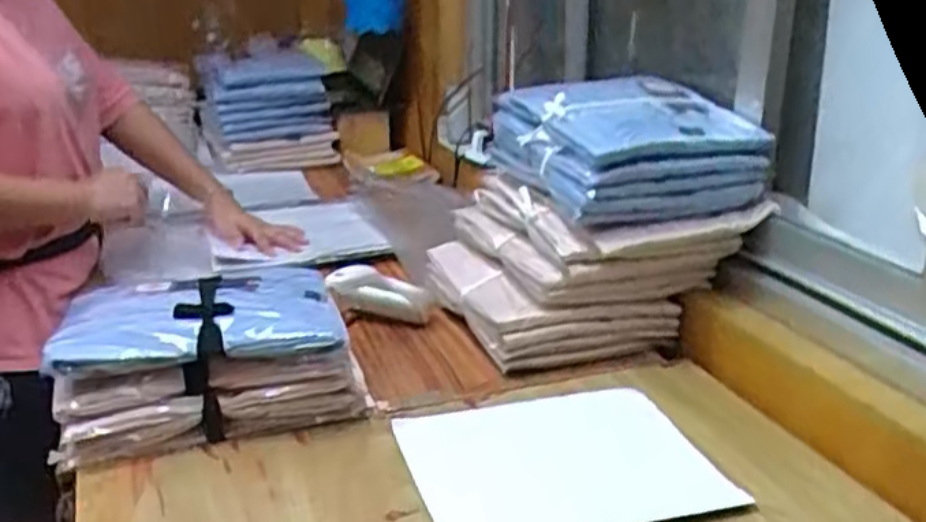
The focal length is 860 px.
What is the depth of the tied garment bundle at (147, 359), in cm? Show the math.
Opposite edges: (52, 392), (348, 336)
Physical size: about 28.5 cm
Size in pixels = sqrt((348 - 52)^2 + (392 - 336)^2) = 301 px
Depth = focal length * physical size / size in pixels = 860 * 28.5 / 301 = 81.4 cm
